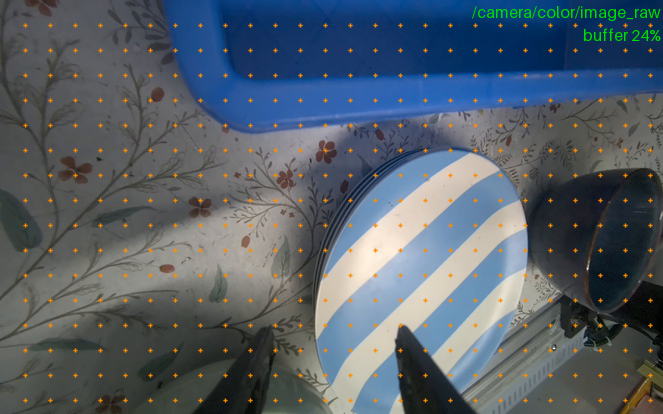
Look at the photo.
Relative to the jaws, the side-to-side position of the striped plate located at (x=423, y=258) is 7.3cm to the right.
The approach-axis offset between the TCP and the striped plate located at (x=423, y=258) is 8.3cm.
